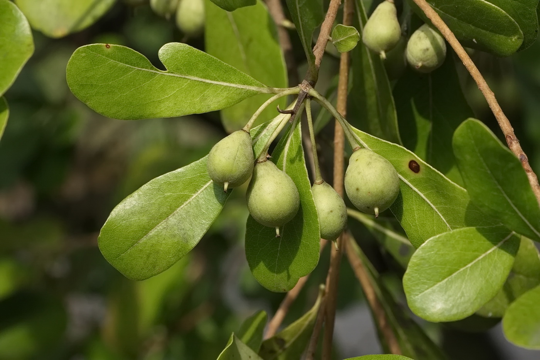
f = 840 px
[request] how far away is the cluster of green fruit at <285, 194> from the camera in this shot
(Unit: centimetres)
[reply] About 19.2 cm from the camera.
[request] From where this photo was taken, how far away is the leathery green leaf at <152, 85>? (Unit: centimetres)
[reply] 20.5 cm from the camera.
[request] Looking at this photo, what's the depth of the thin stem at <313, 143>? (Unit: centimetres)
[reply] Somewhere near 20.3 cm.
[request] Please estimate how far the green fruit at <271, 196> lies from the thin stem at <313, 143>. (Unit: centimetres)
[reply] ~1.9 cm
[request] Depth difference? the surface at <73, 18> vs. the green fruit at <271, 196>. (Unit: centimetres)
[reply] The surface at <73, 18> is 9.3 cm farther back.
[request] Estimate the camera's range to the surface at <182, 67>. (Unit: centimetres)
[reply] Roughly 20.6 cm.
